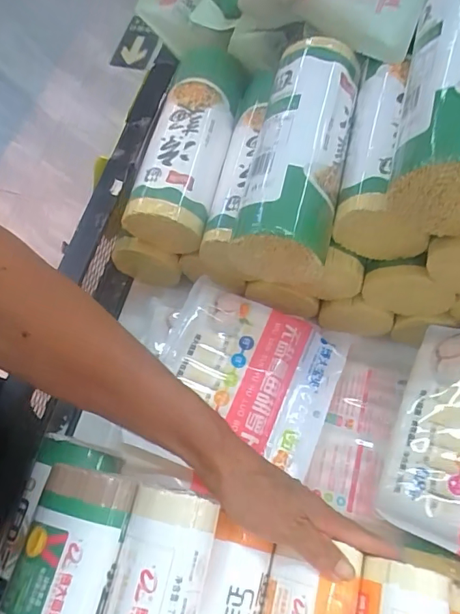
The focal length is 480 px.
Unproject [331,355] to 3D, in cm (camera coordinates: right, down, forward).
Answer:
(11.1, 5.3, 52.6)

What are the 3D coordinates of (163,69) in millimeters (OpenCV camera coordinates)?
(-86, -306, 619)

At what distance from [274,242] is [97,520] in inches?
9.66

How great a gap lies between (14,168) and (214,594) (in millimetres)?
1528

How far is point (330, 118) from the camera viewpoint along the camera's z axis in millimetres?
443

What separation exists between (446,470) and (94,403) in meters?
0.313

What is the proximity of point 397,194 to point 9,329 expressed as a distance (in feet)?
0.964

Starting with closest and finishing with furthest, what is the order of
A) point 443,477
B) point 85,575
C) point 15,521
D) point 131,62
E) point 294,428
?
point 85,575 < point 15,521 < point 443,477 < point 294,428 < point 131,62

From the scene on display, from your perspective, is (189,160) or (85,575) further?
(189,160)

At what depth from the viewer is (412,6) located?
0.469 m

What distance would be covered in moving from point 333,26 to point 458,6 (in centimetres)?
14.2

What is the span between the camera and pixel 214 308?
0.532 metres

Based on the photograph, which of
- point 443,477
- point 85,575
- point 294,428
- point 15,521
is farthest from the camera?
point 294,428

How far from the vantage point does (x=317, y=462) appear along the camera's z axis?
50.7 centimetres

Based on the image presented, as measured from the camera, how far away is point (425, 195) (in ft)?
1.172

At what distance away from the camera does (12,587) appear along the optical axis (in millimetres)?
285

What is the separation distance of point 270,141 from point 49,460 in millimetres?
334

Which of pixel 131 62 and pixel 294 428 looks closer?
pixel 294 428

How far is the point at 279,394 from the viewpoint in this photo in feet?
1.648

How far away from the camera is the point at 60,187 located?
1482 mm

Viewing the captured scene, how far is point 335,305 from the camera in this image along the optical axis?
0.532 meters

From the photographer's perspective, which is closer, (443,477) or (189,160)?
(443,477)

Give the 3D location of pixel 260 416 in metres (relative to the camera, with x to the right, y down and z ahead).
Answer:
(0.032, 0.111, 0.490)
